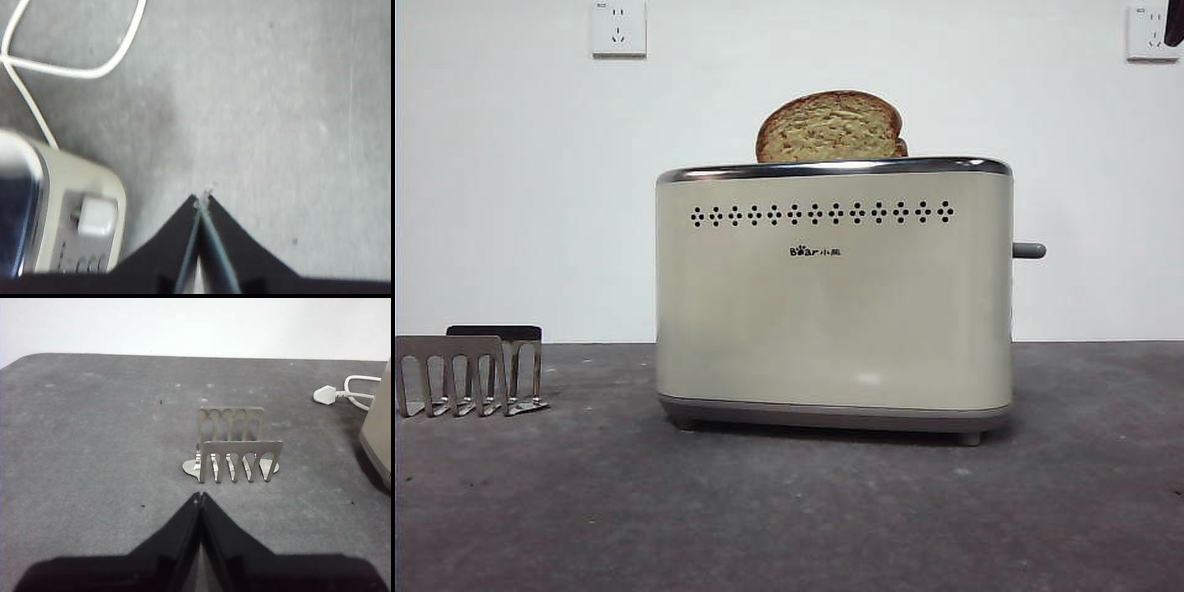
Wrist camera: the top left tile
Camera distance of the point at 357,21? Tell me briefly.
Answer:
The point at 357,21 sits about 428 mm away.
If I'm looking through this camera, how far away is the point at 388,287? Tell me briefly.
Answer:
It's 59 mm away.
What's the camera's distance to the point at 307,254? Tell me briefly.
Answer:
The depth is 389 mm.
